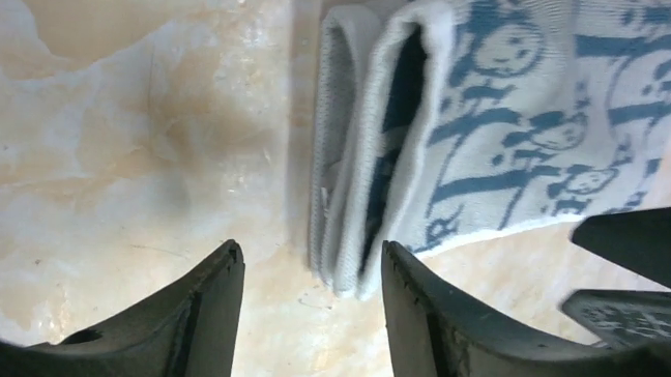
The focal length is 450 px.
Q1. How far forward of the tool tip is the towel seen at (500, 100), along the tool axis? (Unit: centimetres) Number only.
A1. 6.1

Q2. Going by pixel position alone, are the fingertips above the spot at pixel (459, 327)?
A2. yes

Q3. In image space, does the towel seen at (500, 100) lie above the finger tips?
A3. yes

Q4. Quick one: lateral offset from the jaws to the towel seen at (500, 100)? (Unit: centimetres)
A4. right: 7.5

